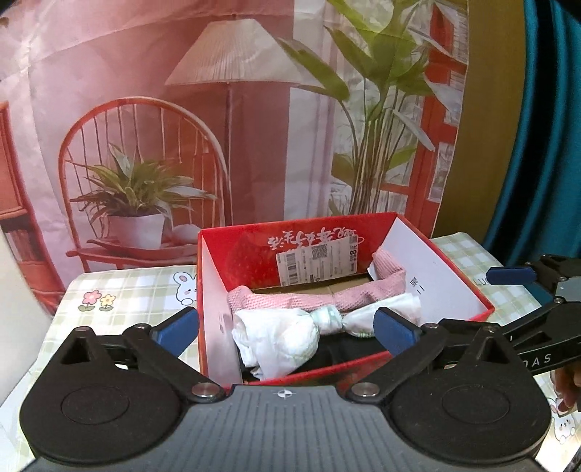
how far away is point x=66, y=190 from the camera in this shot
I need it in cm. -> About 46.1 cm
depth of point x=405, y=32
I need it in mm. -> About 363 mm
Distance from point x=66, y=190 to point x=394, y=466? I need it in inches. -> About 27.2 in
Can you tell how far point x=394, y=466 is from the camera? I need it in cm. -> About 3.5 cm
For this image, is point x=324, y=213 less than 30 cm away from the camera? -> No
